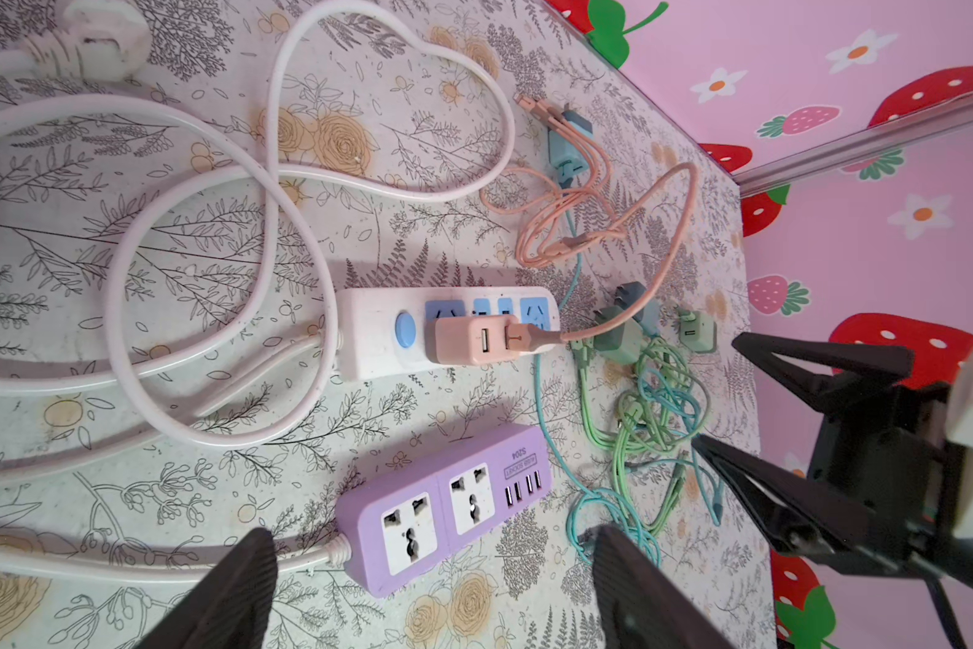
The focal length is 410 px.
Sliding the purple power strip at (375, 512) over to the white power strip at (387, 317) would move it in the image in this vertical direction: up.
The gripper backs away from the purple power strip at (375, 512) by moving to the right.
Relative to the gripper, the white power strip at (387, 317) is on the left.
